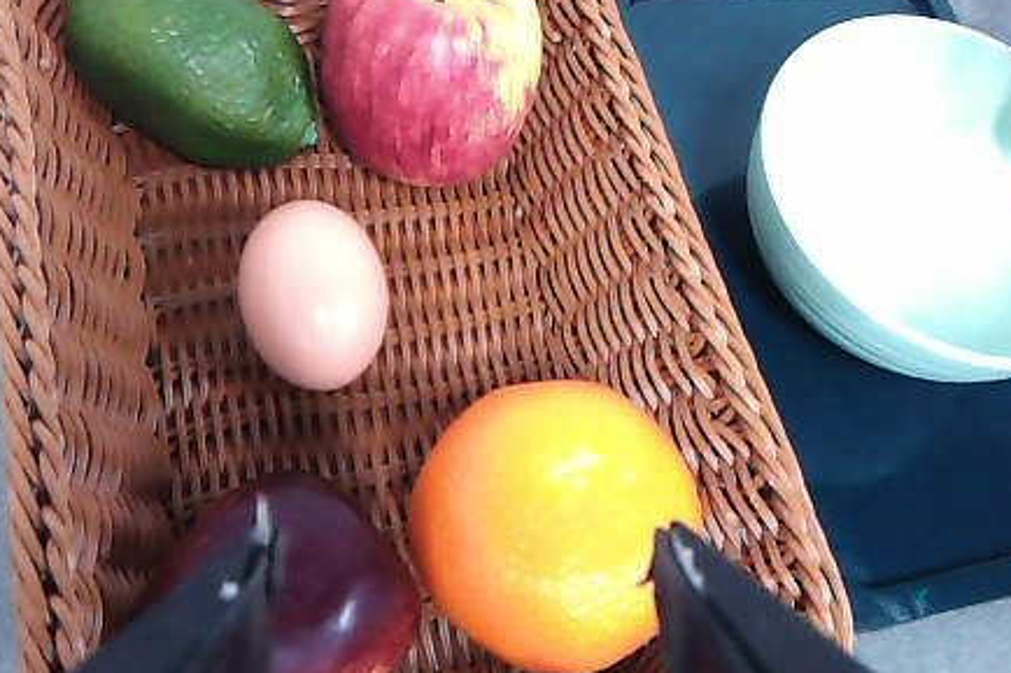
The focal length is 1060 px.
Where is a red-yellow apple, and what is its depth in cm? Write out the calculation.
Pixel: (432, 43)
Opposite edges: (325, 52), (539, 73)
Apparent span = sqrt((539 - 325)**2 + (73 - 52)**2) = 215 px
Physical span ~ 6.6 cm
Depth = focal length * physical span / apparent span = 1060 * 6.6 / 215 = 32.5 cm
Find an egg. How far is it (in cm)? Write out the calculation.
Pixel: (313, 282)
Opposite edges: (313, 201), (313, 390)
Apparent span = 390 - 201 = 189 px
Physical span ~ 5.6 cm
Depth = focal length * physical span / apparent span = 1060 * 5.6 / 189 = 31.4 cm
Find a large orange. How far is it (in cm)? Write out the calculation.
Pixel: (546, 490)
Opposite edges: (497, 653), (603, 387)
Apparent span = sqrt((603 - 497)**2 + (653 - 387)**2) = 286 px
Physical span ~ 7.4 cm
Depth = focal length * physical span / apparent span = 1060 * 7.4 / 286 = 27.4 cm
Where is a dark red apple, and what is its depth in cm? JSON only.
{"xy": [348, 606], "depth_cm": 24.6}
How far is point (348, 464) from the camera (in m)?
0.32
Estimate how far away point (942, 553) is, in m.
0.36
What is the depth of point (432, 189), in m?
0.37
